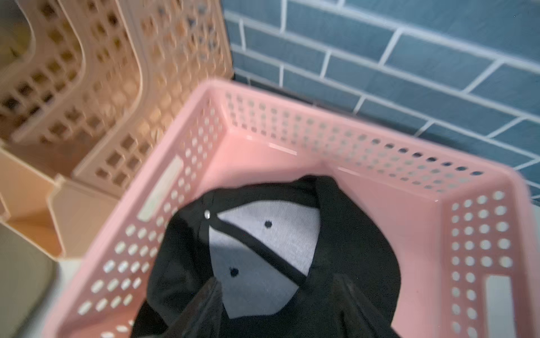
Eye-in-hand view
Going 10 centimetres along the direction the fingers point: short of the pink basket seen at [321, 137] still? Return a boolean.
True

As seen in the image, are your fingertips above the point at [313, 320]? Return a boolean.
True.

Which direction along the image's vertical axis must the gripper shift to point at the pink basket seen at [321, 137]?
Up.

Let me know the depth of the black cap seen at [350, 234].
Approximately 21.5 centimetres.

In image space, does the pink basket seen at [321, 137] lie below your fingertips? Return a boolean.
False.

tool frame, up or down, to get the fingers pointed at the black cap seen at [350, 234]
Down.

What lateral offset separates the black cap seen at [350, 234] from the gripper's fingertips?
8.7 centimetres right.

